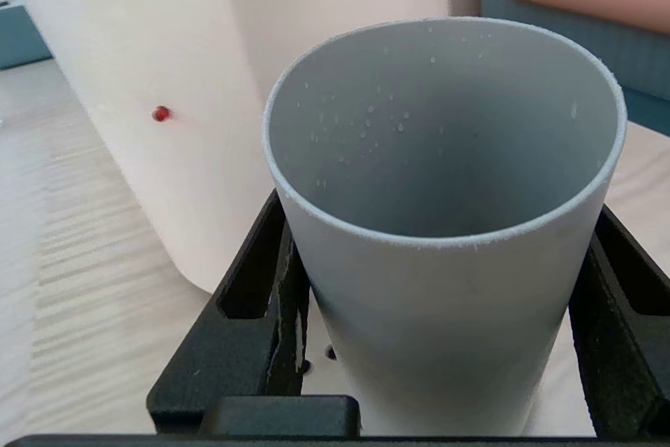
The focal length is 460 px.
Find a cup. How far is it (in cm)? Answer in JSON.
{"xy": [443, 131], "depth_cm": 13.0}
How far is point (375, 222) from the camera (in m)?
0.142
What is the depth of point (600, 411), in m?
0.085
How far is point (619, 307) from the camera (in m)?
0.078
